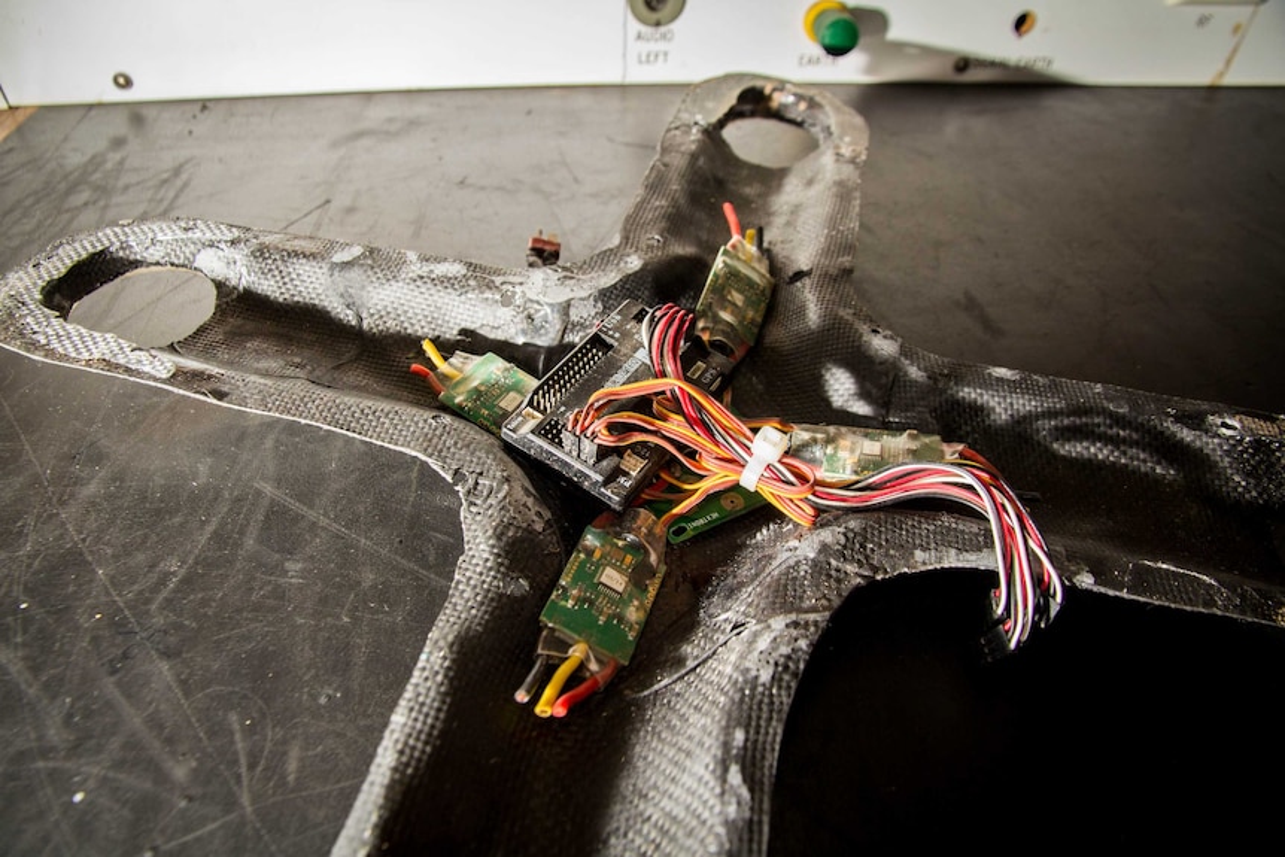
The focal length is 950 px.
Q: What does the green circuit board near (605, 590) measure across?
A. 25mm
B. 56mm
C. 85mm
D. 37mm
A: A
